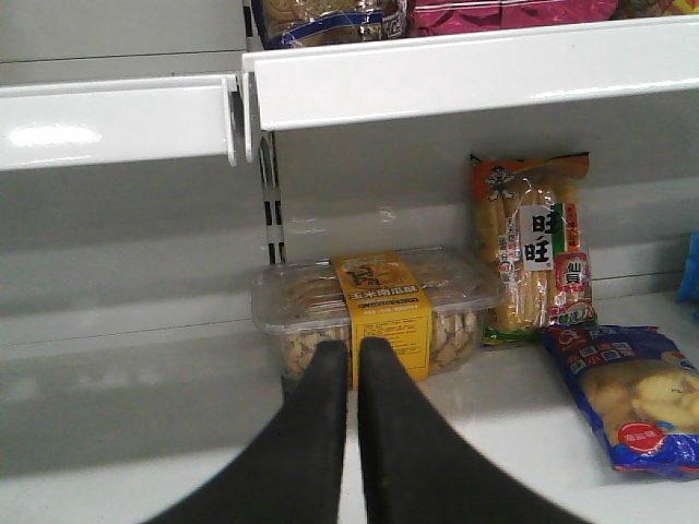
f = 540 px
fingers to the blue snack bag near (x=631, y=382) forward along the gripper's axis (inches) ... 11
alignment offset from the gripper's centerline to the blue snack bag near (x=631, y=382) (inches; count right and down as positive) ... (9, 8)
